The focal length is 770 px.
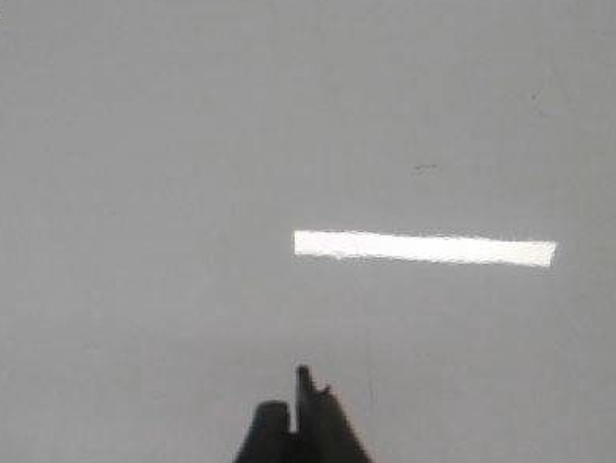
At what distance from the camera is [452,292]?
0.322m

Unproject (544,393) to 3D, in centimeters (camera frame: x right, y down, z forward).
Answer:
(9.6, 6.5, 31.5)

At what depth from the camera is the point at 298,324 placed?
0.325 meters

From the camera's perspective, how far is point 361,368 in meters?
0.322

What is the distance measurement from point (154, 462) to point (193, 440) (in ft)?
0.063

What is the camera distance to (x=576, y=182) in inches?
12.67

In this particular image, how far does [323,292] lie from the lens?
12.82 inches

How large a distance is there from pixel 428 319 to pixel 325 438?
0.229 meters

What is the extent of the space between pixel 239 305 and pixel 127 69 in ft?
0.376

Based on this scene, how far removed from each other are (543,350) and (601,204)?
0.210 ft

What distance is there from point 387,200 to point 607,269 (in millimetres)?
92

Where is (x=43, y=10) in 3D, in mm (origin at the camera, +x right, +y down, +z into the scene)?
(-118, -99, 346)

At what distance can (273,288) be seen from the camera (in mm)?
327

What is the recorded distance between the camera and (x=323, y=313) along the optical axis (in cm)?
32.5

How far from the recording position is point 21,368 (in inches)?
13.03

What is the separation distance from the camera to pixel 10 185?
1.108ft

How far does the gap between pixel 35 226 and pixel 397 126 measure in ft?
0.534

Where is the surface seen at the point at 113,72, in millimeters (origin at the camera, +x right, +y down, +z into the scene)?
(-86, -70, 340)
